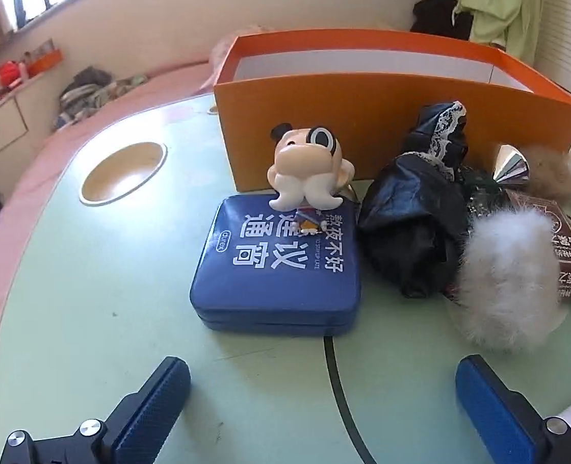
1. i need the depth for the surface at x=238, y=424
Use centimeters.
8.9 centimeters or so.
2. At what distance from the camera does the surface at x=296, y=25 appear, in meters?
About 1.145 meters from the camera.
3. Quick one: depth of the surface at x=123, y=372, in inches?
It's 4.2 inches away.
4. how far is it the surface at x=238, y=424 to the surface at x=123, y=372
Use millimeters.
Approximately 54 millimeters.
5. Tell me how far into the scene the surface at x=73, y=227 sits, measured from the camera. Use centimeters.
About 18.2 centimeters from the camera.
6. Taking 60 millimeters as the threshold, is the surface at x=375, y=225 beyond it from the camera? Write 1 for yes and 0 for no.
1
